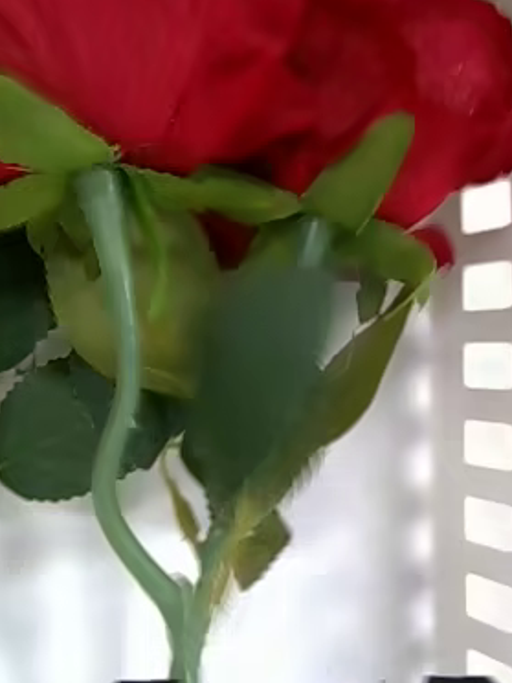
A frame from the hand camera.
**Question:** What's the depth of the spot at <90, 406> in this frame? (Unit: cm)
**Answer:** Close to 16.1 centimeters.

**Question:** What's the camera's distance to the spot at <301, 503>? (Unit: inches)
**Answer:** Somewhere near 8.7 inches.

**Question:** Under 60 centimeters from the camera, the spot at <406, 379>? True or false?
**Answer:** True.

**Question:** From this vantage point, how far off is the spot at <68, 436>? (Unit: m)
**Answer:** It's about 0.162 meters away.

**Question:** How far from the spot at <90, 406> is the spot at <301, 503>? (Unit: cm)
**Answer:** Around 8.5 centimeters.

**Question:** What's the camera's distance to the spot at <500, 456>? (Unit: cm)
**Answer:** I'd estimate 21.6 centimeters.

